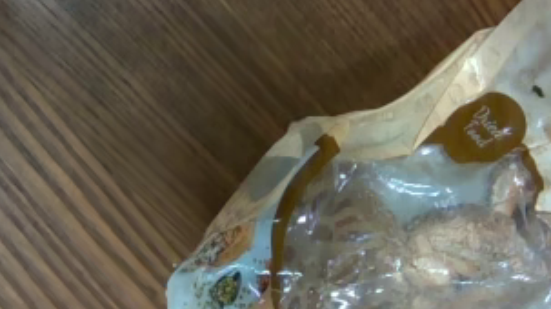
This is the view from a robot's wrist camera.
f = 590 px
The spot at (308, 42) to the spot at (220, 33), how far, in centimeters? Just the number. 2.8
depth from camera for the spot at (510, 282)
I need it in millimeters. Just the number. 178
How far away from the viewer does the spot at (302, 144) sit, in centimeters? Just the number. 16.5
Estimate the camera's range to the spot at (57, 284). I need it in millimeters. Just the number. 184
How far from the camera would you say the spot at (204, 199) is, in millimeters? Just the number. 191
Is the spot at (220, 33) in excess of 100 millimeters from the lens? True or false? True
